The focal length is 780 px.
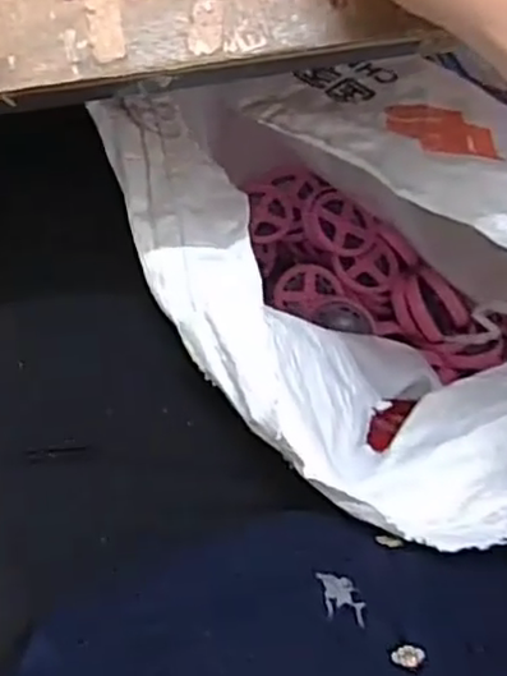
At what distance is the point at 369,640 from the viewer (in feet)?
1.085

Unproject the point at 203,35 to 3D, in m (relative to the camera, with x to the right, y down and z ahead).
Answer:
(-0.021, -0.128, 0.313)

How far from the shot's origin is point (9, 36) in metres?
0.306

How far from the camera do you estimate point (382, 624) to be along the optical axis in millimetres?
339

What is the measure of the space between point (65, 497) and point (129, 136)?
8.29 inches

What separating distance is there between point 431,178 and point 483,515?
0.596 feet

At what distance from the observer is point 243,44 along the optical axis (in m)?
0.315

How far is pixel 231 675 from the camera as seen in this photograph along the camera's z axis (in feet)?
1.060

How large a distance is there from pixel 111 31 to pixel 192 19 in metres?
0.035

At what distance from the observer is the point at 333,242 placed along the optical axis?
0.753 metres

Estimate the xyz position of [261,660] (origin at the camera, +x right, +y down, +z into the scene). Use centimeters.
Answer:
(-0.1, 12.0, 32.9)

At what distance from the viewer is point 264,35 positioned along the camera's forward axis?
1.038 ft

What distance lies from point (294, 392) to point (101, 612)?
0.145 m

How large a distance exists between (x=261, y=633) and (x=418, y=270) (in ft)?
1.642

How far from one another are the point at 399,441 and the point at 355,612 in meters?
0.144

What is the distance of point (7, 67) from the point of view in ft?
1.001

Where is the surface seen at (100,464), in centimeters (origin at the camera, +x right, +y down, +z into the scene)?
(-8.3, 6.5, 42.2)

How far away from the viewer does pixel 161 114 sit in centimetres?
49.2
